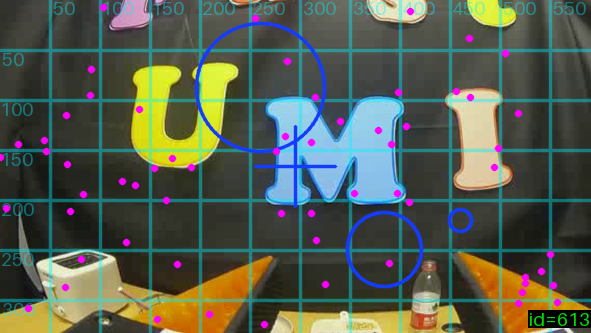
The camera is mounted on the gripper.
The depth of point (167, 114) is ninety-two centimetres.
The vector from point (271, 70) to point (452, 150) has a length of fifty-five centimetres.
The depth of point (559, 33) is seventy-one centimetres.
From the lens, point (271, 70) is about eighty-nine centimetres away.
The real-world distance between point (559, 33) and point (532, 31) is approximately nine centimetres.
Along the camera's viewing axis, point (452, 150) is eighty centimetres out.
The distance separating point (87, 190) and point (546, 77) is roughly one hundred forty-six centimetres.
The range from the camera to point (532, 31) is seventy-eight centimetres.
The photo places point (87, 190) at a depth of ninety-two centimetres.
